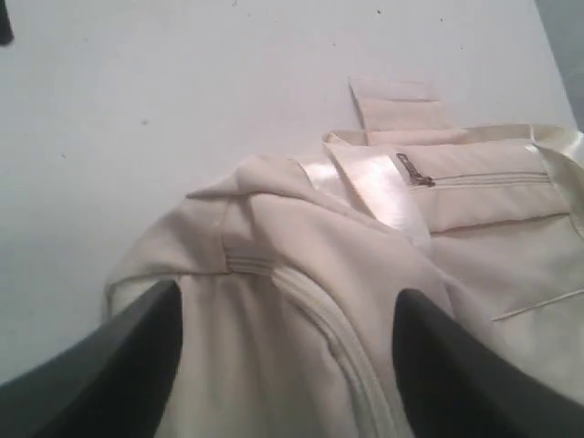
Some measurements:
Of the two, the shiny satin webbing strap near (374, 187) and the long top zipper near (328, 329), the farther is the shiny satin webbing strap.
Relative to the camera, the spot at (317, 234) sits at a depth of 19.9 cm.
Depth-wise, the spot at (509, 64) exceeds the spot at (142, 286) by 27.0 cm.
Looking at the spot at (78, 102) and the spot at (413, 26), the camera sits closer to the spot at (78, 102).
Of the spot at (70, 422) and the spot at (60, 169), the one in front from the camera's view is the spot at (70, 422).
